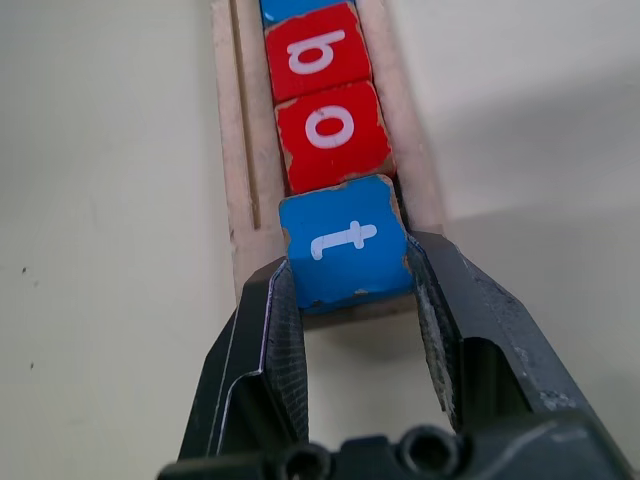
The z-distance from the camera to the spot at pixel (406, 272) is 93 millimetres.
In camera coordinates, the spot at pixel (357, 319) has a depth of 108 millimetres.
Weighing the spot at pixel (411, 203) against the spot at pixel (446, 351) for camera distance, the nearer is the spot at pixel (446, 351).
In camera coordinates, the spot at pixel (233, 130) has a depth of 127 millimetres.
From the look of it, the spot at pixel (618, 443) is 95 millimetres from the camera.
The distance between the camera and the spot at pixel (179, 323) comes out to 116 millimetres.
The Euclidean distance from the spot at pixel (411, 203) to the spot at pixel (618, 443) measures 78 millimetres.
